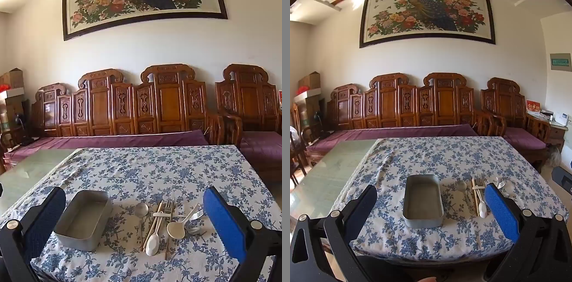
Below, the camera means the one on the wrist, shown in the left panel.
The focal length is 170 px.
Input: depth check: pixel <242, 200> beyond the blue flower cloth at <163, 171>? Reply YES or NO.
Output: NO.
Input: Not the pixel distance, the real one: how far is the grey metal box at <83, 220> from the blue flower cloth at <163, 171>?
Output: Around 0.39 m.
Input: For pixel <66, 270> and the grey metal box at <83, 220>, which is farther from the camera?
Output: The grey metal box at <83, 220>.
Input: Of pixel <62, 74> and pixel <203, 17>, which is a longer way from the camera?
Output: Pixel <62, 74>.
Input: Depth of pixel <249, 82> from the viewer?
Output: Around 1.33 m.
